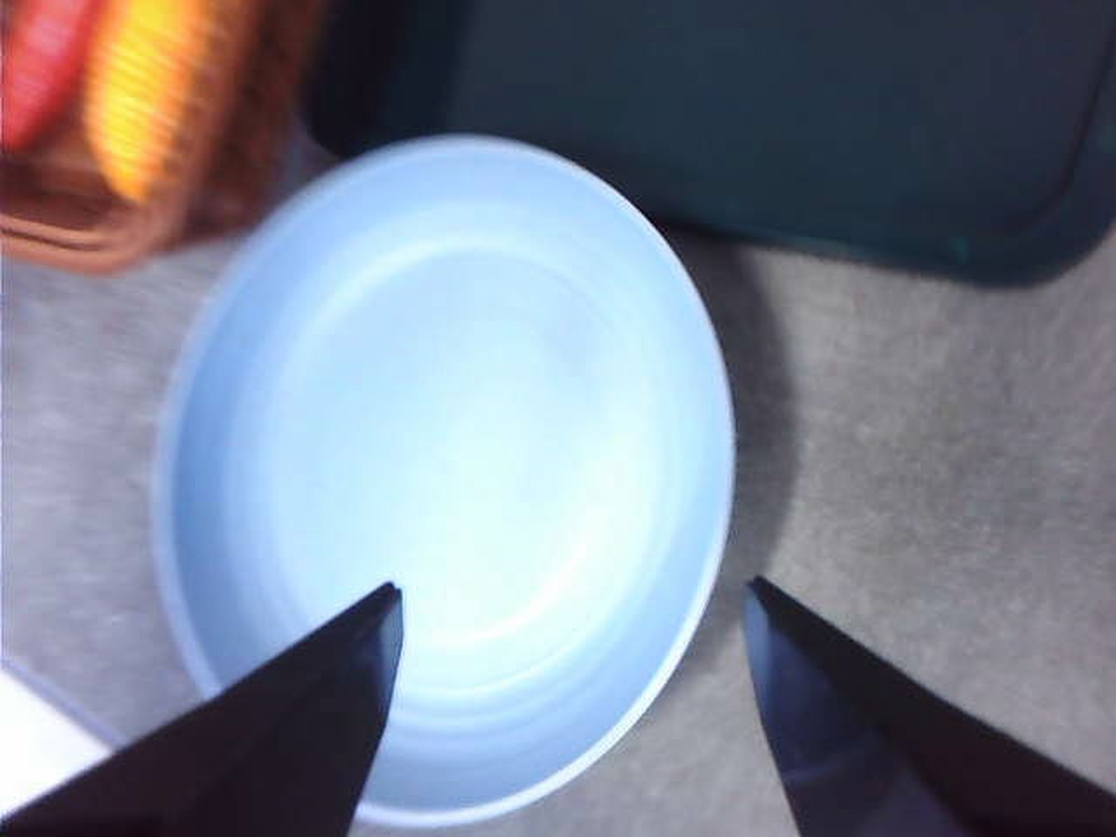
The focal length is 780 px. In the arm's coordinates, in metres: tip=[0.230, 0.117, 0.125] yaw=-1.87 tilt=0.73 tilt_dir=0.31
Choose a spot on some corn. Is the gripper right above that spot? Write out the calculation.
Corn: at (149, 56)
Where the gripper would land: (717, 599)
Error right in the image: about -0.175 m
Error up in the image: about 0.172 m
Image right, in the arm's axes = (cos(yaw), sin(yaw)) = (cos(-1.87), sin(-1.87)) = (-0.295, -0.956)
Image up, in the arm's axes = (-sin(yaw), cos(yaw)) = (0.956, -0.295)
Move = error right * image right + error up * image up = -0.175 * (-0.295, -0.956) + 0.172 * (0.956, -0.295) = (0.216, 0.117) m
Goal = tip + move = (0.230, 0.117) + (0.216, 0.117) = (0.446, 0.234) m
Distance to move = sqrt(0.216^2 + 0.117^2) = 0.246 m
Lined up (within 0.02 m)? 0.246 >= 0.02, so no
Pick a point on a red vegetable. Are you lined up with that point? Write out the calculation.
Red vegetable: at (47, 34)
Where the gripper would land: (717, 599)
Error right in the image: about -0.258 m
Error up in the image: about 0.216 m
Image right, in the arm's axes = (cos(yaw), sin(yaw)) = (cos(-1.87), sin(-1.87)) = (-0.295, -0.956)
Image up, in the arm's axes = (-sin(yaw), cos(yaw)) = (0.956, -0.295)
Move = error right * image right + error up * image up = -0.258 * (-0.295, -0.956) + 0.216 * (0.956, -0.295) = (0.283, 0.183) m
Goal = tip + move = (0.230, 0.117) + (0.283, 0.183) = (0.513, 0.300) m
Distance to move = sqrt(0.283^2 + 0.183^2) = 0.337 m
Lined up (within 0.02 m)? 0.337 >= 0.02, so no
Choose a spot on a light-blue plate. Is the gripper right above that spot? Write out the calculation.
Light-blue plate: at (450, 391)
Where the gripper would land: (717, 599)
Error right in the image: about -0.093 m
Error up in the image: about 0.064 m
Image right, in the arm's axes = (cos(yaw), sin(yaw)) = (cos(-1.87), sin(-1.87)) = (-0.295, -0.956)
Image up, in the arm's axes = (-sin(yaw), cos(yaw)) = (0.956, -0.295)
Move = error right * image right + error up * image up = -0.093 * (-0.295, -0.956) + 0.064 * (0.956, -0.295) = (0.089, 0.070) m
Goal = tip + move = (0.230, 0.117) + (0.089, 0.070) = (0.319, 0.187) m
Distance to move = sqrt(0.089^2 + 0.070^2) = 0.113 m
Lined up (within 0.02 m)? 0.113 >= 0.02, so no
